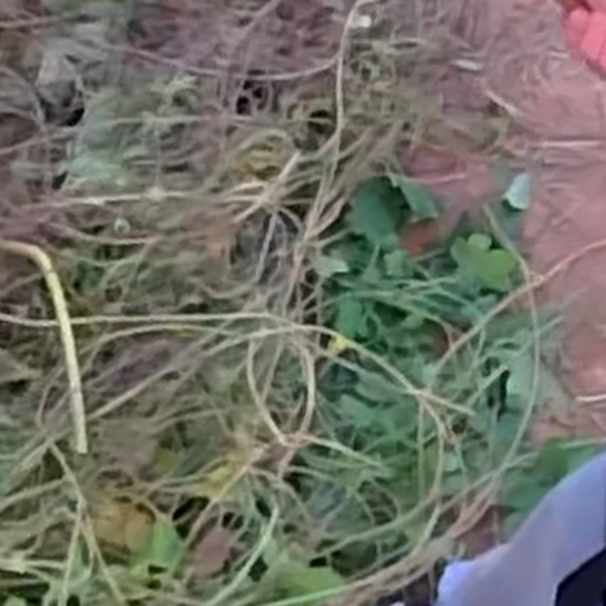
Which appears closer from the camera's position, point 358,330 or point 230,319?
point 230,319

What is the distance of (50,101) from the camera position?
4.520 feet

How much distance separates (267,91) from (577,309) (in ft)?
1.535

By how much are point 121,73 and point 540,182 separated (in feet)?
1.816

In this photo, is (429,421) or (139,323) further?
(429,421)

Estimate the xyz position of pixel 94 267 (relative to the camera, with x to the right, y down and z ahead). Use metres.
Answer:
(-0.195, -0.034, 1.178)

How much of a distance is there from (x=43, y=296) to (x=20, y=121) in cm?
30.6

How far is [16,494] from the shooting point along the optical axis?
1099mm

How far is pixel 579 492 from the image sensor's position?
82.7cm

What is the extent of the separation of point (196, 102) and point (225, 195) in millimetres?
147

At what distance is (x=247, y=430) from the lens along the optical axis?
1.318m

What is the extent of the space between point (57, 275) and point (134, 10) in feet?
1.419

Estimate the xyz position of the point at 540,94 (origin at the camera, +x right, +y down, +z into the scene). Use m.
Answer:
(0.322, -0.282, 1.635)

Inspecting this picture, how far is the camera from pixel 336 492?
1383 millimetres

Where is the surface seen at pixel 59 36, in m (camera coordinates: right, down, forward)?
(-0.284, -0.312, 1.444)

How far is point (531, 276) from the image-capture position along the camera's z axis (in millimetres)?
1505

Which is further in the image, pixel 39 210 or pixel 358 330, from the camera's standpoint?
pixel 358 330

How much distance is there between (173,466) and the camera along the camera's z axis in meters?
1.351

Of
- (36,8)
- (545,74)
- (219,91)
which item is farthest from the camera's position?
(545,74)

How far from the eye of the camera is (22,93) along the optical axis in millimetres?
1383

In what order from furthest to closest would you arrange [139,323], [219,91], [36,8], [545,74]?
1. [545,74]
2. [36,8]
3. [219,91]
4. [139,323]

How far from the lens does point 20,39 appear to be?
142.3cm

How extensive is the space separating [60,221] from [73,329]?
10.6cm
